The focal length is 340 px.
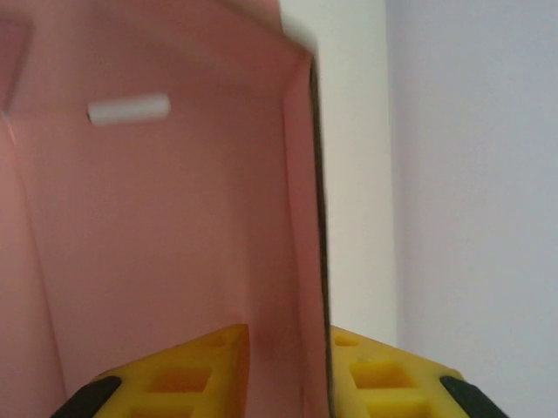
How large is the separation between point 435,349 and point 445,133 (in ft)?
1.044

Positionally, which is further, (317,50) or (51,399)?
(317,50)

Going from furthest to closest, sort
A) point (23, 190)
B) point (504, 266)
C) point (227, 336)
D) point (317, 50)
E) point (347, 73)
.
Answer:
point (504, 266) → point (347, 73) → point (317, 50) → point (23, 190) → point (227, 336)

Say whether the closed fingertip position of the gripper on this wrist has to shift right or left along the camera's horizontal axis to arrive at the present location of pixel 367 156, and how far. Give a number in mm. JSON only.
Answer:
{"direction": "right", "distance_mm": 104}

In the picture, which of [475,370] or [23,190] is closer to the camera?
[23,190]

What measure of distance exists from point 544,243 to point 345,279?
271 millimetres

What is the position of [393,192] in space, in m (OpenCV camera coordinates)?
(0.168, -0.023, 0.506)

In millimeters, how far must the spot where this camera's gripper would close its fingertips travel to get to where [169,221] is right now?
62

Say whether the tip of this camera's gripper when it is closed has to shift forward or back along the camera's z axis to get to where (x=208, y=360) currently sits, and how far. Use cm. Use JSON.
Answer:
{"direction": "back", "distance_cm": 2.3}

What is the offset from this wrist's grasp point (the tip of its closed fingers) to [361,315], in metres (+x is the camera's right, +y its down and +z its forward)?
(0.090, 0.085, 0.288)

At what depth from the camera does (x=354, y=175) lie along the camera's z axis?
0.378 m

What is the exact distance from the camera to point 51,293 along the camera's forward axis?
12.8 cm

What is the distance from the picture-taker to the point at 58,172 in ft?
0.409

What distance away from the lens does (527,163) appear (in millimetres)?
428

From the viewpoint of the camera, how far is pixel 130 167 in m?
0.126

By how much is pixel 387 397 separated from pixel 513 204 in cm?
47.6

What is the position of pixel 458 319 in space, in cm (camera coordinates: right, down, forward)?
(25.4, 15.8, 48.3)

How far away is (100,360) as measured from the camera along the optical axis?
13.1 cm

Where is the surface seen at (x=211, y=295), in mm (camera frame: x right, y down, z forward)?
(-26, 32, 126)

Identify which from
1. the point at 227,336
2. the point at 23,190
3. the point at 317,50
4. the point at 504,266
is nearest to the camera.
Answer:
the point at 227,336

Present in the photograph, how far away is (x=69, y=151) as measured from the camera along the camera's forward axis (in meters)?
0.125

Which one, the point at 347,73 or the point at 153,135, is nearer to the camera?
the point at 153,135

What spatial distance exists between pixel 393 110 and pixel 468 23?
0.147 meters

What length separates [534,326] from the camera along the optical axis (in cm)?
42.8

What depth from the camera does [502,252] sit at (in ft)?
1.467

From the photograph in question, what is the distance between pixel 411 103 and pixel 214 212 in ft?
1.548

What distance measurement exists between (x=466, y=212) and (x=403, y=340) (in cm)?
22.0
